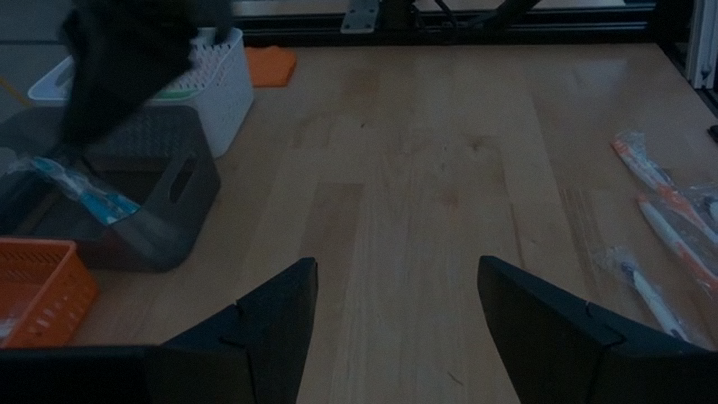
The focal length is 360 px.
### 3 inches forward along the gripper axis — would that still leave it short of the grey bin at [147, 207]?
Yep

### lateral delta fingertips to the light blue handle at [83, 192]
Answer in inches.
Around 11.2 inches to the left.

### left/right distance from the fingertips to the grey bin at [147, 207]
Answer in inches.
For the grey bin at [147, 207]: 6.7 inches to the left.

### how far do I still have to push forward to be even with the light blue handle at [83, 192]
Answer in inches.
That'd be 9.3 inches.

